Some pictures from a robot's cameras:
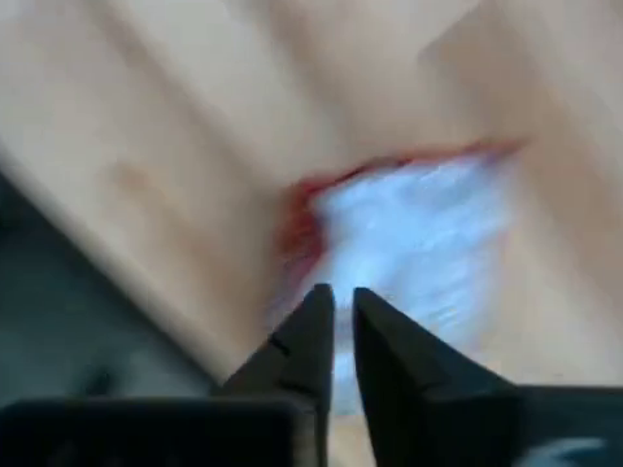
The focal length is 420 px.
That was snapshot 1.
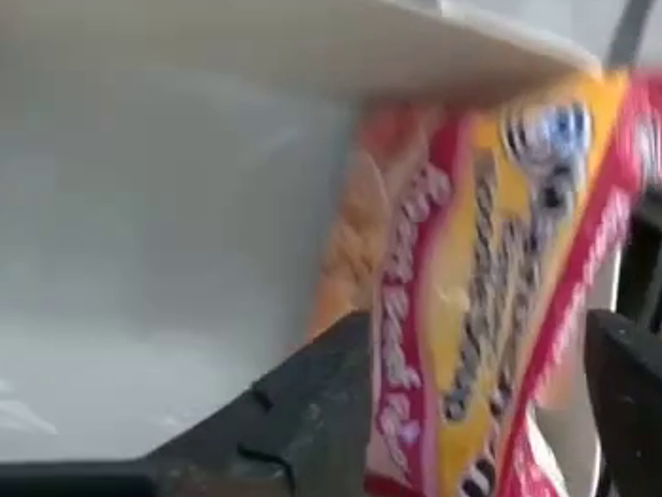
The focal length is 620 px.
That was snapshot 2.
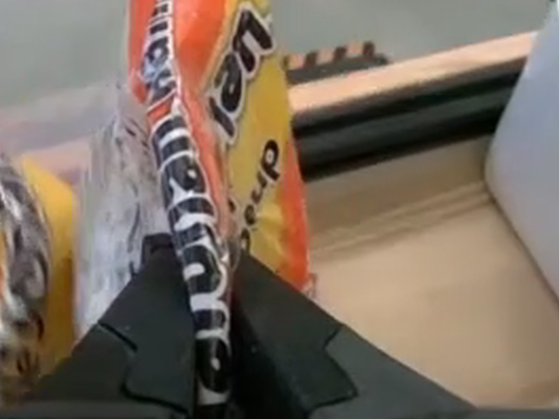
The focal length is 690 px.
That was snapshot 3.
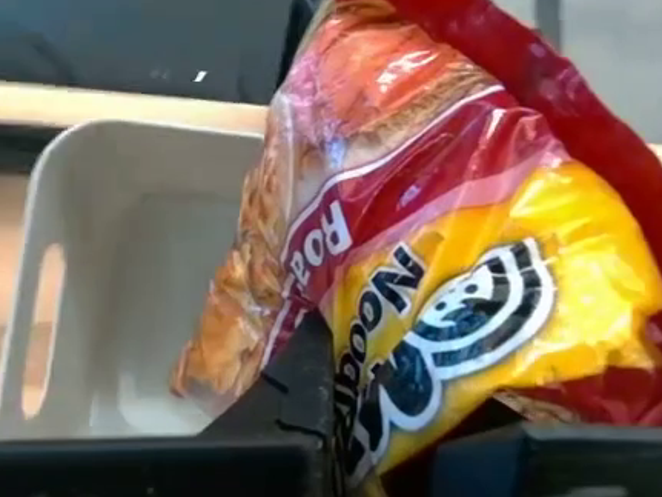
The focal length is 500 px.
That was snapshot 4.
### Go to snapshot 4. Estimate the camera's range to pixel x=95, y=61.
24.1cm

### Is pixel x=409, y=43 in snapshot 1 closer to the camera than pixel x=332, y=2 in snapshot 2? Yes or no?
no

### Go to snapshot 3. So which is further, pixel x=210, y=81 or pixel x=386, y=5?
pixel x=386, y=5

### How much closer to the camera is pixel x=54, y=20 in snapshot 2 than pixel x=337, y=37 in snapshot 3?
130.6cm

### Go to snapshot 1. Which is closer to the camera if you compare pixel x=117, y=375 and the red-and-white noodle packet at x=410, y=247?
the red-and-white noodle packet at x=410, y=247

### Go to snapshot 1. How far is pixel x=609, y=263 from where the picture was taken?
21.6cm

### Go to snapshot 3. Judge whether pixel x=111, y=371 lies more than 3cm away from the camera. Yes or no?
yes

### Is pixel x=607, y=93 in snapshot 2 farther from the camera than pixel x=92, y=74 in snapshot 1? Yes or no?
no

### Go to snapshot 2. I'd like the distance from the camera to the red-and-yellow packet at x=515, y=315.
14.3cm

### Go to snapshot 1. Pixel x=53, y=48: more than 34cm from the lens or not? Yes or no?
no

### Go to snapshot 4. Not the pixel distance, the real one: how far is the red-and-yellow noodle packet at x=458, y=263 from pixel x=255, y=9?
23.0cm

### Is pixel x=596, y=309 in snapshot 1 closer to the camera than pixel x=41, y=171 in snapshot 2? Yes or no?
no

